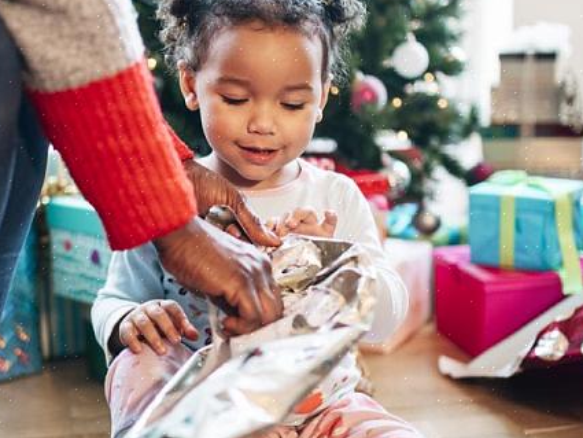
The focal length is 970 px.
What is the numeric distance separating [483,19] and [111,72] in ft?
8.28

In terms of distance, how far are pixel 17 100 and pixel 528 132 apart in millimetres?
2119

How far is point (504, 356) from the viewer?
1.60m

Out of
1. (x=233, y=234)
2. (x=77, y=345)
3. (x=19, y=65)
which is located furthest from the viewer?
(x=77, y=345)

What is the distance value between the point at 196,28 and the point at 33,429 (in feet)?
2.09

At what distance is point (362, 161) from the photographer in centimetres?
207

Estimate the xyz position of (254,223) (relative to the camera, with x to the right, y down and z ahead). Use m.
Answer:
(-0.04, 0.00, 0.92)

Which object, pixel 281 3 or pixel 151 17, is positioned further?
pixel 151 17

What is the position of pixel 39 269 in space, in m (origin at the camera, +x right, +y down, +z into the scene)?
(-0.44, 0.09, 1.67)

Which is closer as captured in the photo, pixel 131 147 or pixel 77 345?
pixel 131 147

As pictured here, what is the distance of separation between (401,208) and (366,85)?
327 millimetres

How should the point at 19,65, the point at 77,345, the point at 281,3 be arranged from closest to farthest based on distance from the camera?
the point at 19,65
the point at 281,3
the point at 77,345

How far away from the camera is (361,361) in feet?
5.08

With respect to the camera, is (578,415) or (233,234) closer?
(233,234)

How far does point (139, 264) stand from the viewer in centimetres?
108

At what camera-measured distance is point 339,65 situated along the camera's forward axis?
125 centimetres

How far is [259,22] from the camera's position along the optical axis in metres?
1.06

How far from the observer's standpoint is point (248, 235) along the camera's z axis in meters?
0.90

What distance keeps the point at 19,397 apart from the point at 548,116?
65.2 inches

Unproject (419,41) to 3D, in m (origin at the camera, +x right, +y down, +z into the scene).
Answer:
(0.28, -0.39, 2.17)

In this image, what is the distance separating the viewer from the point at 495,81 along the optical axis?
285cm

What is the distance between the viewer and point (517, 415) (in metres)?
1.44

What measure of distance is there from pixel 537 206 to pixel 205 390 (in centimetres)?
116
